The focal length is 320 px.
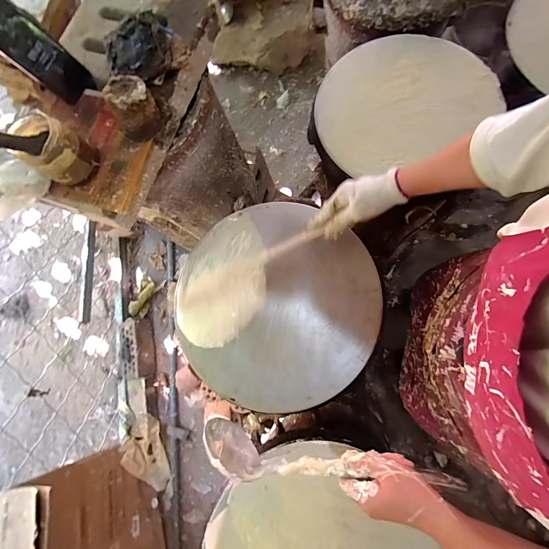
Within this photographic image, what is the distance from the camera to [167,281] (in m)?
1.532

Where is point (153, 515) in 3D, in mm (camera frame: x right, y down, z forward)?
(-466, 945, 1373)

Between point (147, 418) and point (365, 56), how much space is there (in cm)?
150.0

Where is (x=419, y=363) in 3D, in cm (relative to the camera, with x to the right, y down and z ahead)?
(33.1, 19.8, 71.1)

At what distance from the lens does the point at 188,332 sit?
2.063 ft

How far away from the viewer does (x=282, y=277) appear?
0.607 meters

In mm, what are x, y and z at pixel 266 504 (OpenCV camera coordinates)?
(-9, 385, 568)

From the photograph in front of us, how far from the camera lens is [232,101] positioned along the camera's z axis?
167.5 cm

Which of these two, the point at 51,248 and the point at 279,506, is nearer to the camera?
the point at 279,506

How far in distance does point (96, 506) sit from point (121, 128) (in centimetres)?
133.8

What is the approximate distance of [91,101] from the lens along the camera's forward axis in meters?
0.607

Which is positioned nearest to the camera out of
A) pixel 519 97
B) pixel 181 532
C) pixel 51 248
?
pixel 519 97

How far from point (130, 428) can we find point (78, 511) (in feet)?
0.948

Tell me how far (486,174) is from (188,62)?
558 millimetres

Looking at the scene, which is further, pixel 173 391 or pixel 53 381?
pixel 53 381

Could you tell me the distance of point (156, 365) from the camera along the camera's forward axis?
4.781 ft

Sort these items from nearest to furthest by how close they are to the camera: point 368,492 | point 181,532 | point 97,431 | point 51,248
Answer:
point 368,492 → point 181,532 → point 97,431 → point 51,248

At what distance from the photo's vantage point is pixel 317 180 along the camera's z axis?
739 mm

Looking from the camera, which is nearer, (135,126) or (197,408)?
(135,126)

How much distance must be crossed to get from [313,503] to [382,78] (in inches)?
33.19

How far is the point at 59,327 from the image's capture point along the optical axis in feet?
5.699

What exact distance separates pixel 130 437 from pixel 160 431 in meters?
0.128

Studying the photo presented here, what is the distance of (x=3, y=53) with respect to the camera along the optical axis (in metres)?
0.528
